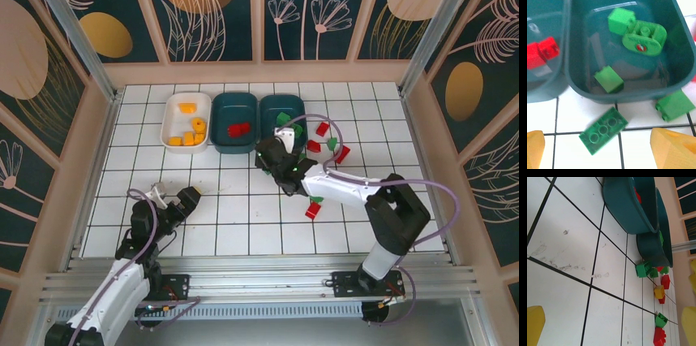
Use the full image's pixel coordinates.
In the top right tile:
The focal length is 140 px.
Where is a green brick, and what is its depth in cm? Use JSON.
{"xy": [675, 104], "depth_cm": 19.0}
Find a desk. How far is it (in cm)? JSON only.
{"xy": [530, 113], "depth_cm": 24.1}
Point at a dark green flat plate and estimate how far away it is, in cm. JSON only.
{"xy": [603, 130], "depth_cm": 18.8}
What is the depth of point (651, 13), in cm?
27.3
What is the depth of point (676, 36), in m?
0.195
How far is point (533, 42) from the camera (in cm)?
30.6
